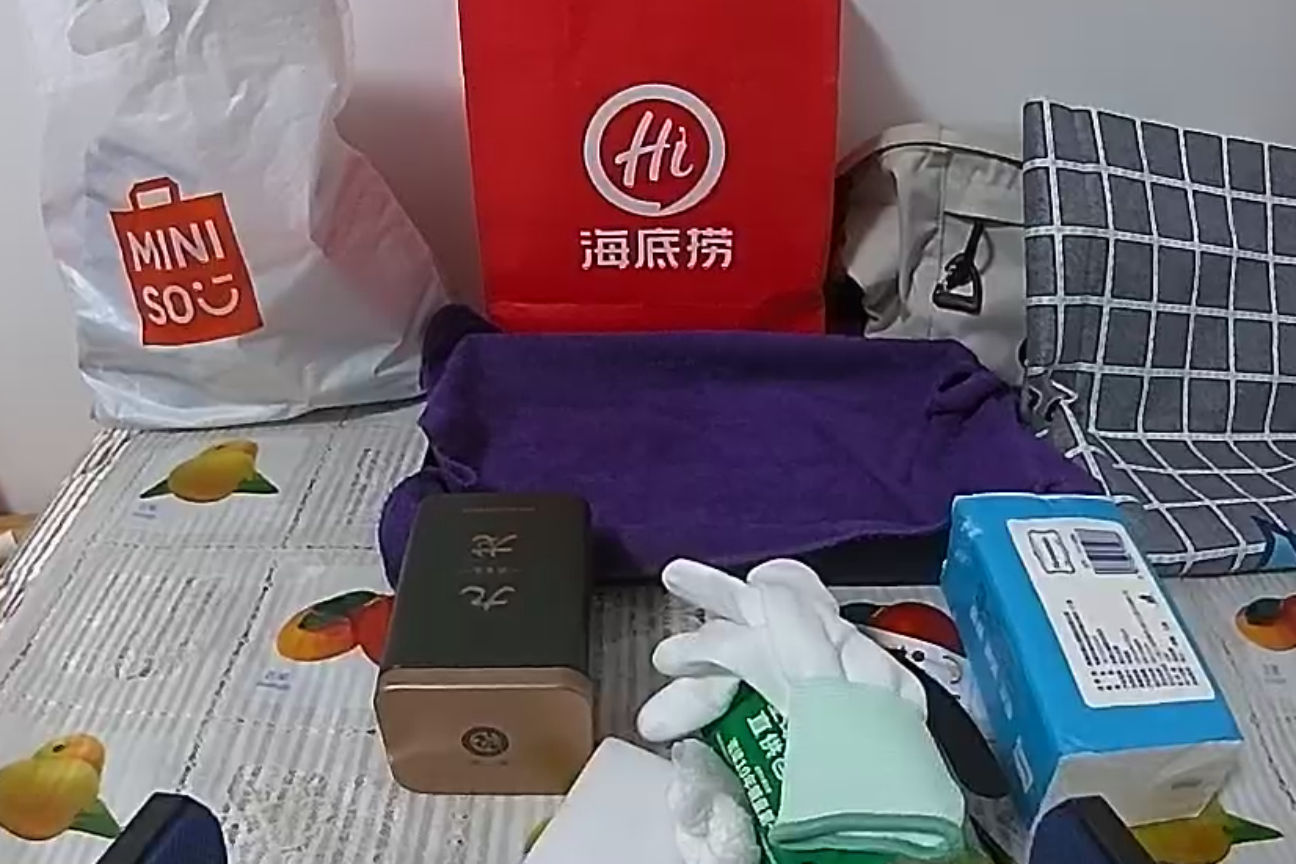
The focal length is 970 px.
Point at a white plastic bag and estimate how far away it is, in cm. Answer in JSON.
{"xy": [240, 262], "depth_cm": 49.7}
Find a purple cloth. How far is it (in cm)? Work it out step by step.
Location: (720, 447)
Opposite edges: (428, 441), (1053, 450)
Size in pixels = sqrt((1053 - 428)^2 + (450 - 441)^2) = 625 px
Physical size: about 35.2 cm
Distance = focal length * physical size / size in pixels = 970 * 35.2 / 625 = 54.6 cm
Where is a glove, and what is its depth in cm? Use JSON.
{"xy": [772, 631], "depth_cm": 33.6}
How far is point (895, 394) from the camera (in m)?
0.597
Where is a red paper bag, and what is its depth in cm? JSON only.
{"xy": [650, 107], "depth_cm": 53.6}
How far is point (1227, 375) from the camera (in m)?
0.561
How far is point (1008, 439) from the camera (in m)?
0.526
